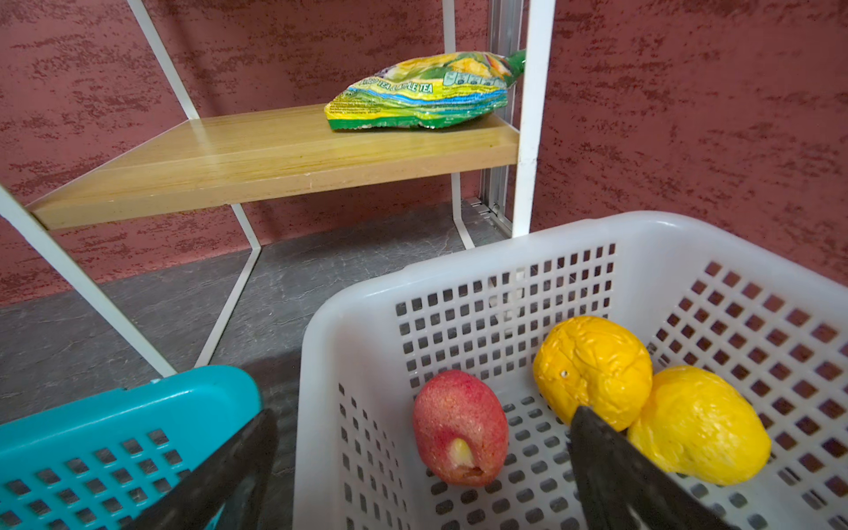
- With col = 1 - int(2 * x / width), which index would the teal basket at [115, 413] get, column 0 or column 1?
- column 1
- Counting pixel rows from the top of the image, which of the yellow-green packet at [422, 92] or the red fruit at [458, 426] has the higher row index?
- the red fruit
